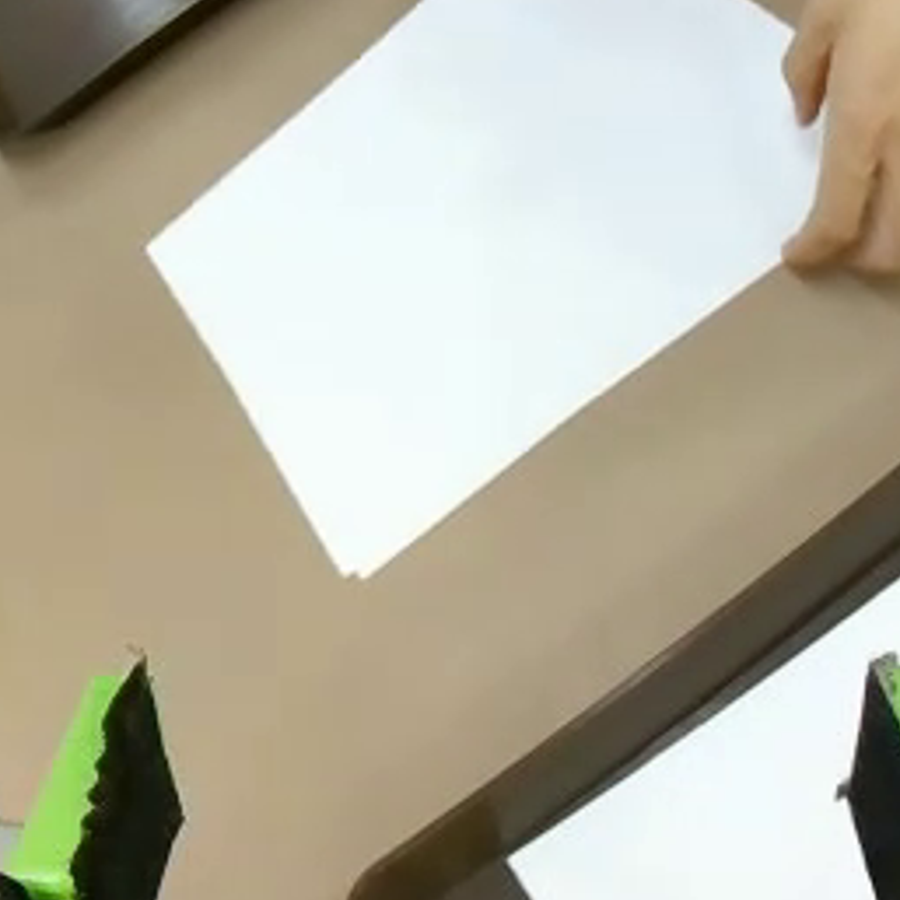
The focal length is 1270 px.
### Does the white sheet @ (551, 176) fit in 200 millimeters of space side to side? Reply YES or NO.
NO

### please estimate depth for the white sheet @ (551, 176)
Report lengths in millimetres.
568 millimeters

